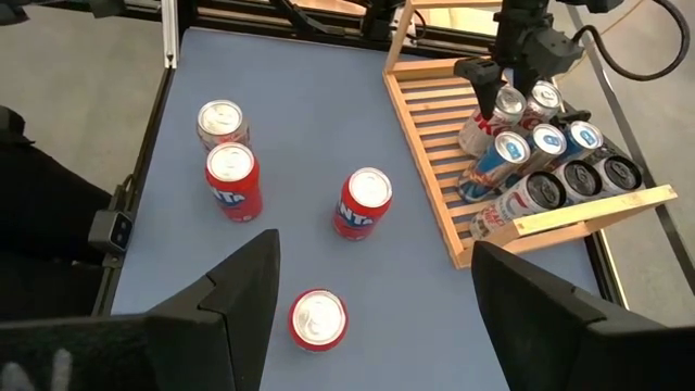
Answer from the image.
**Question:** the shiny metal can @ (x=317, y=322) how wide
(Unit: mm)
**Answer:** 60 millimeters

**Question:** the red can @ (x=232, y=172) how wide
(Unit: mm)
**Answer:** 57 millimeters

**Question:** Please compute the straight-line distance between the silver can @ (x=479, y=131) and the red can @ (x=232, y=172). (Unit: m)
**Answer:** 0.38 meters

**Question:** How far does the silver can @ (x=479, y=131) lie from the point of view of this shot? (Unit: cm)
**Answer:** 57 centimeters

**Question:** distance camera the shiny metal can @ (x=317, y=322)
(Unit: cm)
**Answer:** 36 centimeters

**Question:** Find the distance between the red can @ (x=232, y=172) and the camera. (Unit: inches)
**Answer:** 16 inches

